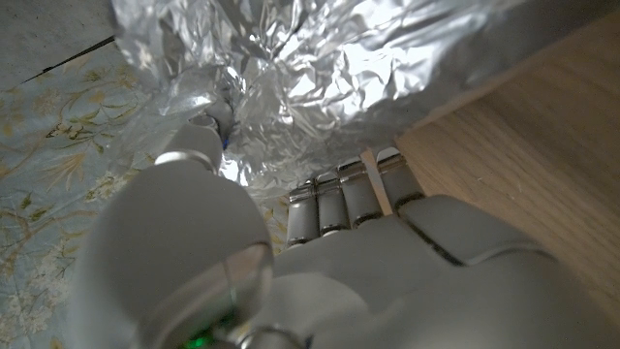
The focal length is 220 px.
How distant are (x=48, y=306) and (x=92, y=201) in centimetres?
18.0

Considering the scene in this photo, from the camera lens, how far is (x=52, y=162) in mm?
505

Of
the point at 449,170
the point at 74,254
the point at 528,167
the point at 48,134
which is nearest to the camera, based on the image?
the point at 528,167

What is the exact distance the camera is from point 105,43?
68.7 cm

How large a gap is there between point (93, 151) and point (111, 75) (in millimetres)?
255

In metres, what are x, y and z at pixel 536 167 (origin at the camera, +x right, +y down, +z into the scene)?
(0.141, -0.007, 0.132)

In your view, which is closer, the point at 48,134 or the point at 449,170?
the point at 449,170

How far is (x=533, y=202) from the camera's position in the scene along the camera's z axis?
5.68 inches

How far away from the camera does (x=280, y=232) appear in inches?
17.77

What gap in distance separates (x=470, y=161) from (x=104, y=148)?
2.329ft

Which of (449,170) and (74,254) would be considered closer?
(449,170)

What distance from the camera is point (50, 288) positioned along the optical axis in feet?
1.211

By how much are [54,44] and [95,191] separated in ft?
1.689

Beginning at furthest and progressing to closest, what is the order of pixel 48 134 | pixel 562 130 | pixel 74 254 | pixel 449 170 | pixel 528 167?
pixel 48 134
pixel 74 254
pixel 449 170
pixel 528 167
pixel 562 130

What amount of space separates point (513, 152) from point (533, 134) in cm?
1.5

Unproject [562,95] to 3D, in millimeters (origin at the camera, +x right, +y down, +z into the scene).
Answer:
(127, -38, 107)

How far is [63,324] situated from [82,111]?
19.55 inches

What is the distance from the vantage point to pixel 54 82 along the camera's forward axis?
2.019 feet

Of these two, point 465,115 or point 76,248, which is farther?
point 76,248

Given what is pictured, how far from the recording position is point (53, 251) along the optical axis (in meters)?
0.399

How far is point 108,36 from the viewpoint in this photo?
690 mm

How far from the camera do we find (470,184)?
172mm

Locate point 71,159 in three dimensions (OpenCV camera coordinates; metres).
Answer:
(-0.550, -0.044, 0.508)
